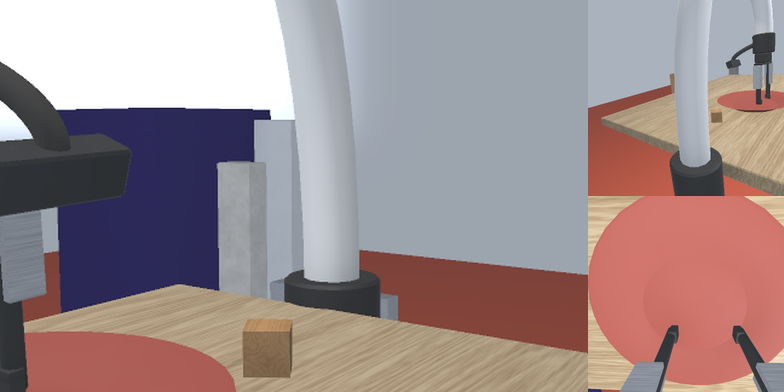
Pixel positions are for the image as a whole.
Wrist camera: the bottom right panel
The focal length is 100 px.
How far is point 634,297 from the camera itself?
14.5 cm

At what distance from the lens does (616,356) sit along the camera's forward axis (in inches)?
7.95

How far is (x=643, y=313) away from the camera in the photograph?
0.508 ft

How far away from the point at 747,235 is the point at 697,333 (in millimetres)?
137

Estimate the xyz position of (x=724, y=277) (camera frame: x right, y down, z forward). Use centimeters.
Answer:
(4.7, -2.1, 11.9)

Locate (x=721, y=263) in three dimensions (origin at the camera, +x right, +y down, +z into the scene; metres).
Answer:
(0.042, -0.036, 0.115)

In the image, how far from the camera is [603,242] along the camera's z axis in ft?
0.360

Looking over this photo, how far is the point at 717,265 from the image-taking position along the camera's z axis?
116 millimetres

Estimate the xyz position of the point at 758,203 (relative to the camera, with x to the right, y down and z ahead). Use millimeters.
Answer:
(73, -90, 94)

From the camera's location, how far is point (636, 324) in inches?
6.21

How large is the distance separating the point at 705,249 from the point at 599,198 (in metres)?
0.122

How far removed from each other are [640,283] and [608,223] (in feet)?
0.238

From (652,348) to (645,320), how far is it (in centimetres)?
4.6

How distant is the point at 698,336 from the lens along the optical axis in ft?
0.508

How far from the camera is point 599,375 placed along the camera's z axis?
22.8 cm

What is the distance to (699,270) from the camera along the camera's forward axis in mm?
122
